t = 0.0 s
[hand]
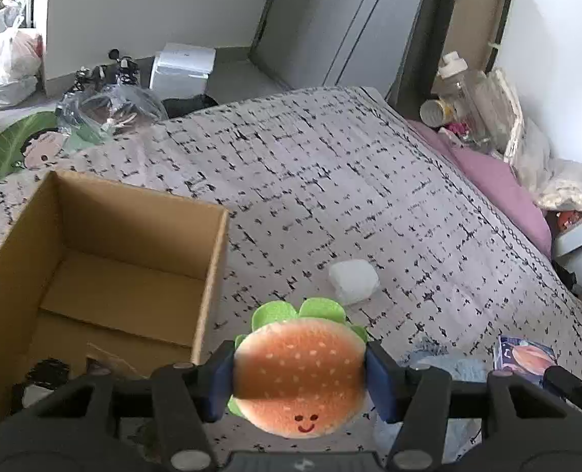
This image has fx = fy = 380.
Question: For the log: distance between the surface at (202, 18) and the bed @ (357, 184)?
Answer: ~46.9 inches

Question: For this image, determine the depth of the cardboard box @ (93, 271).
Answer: ~11.8 inches

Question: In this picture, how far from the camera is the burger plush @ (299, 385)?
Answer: ~4.5 inches

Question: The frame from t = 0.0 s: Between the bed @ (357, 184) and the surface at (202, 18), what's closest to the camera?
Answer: the bed @ (357, 184)

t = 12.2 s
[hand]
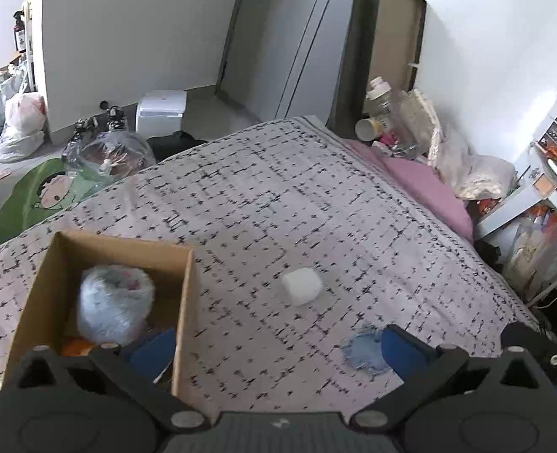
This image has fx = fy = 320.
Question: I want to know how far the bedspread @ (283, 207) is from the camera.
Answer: ~19.3 inches

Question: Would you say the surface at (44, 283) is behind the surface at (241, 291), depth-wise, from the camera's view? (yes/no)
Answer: no

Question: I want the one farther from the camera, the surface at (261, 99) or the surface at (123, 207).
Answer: the surface at (261, 99)

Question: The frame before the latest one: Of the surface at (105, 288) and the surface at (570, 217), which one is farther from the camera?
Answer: the surface at (570, 217)

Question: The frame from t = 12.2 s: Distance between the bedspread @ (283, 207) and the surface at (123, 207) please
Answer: ~9.5 inches

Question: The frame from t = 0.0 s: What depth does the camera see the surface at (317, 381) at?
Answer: ~4.5 inches

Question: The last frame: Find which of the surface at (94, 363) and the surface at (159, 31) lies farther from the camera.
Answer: the surface at (159, 31)

